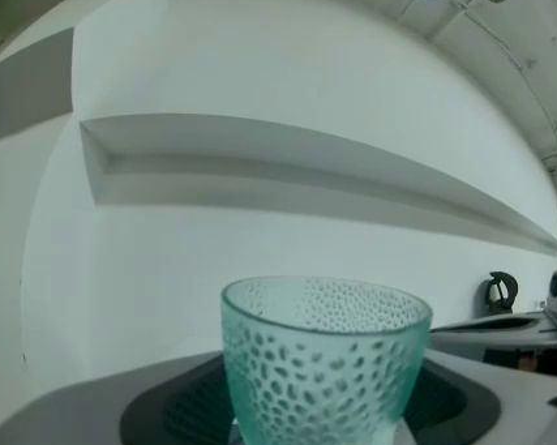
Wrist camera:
Seen from the camera, the point at (380, 261) lies at a depth of 53.1 centimetres.
As far as I can tell, the point at (421, 295) is 51.9 centimetres from the camera.
The point at (215, 86) appears at a camera distance of 43.2 centimetres.
The depth gap between the point at (365, 150) and the farther point at (385, 78) is 11.8 centimetres.
Seen from the camera, the point at (162, 319) lies at a depth of 40.4 centimetres.
